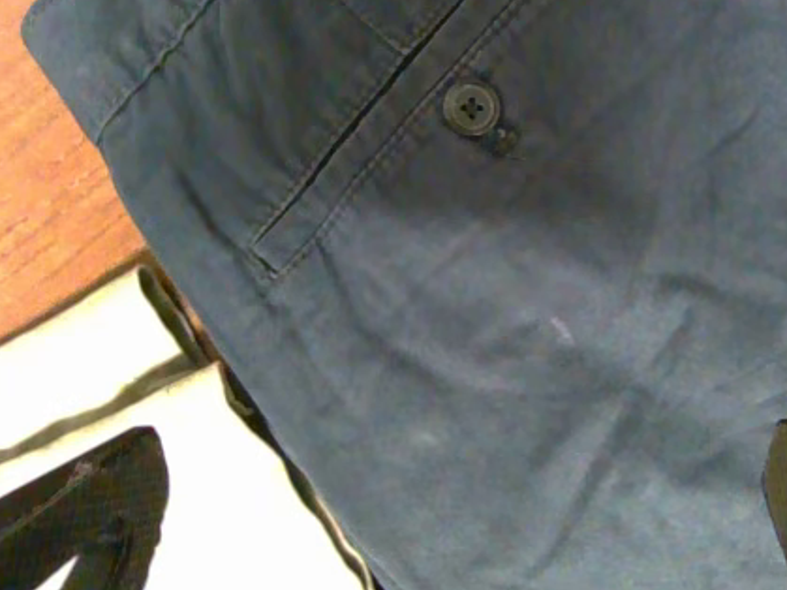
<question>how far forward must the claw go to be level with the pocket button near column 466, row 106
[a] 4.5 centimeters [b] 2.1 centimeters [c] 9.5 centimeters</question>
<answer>[c]</answer>
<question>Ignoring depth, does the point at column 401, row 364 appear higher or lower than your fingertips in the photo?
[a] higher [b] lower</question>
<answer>[a]</answer>
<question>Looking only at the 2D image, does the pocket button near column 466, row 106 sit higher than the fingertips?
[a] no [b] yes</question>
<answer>[b]</answer>
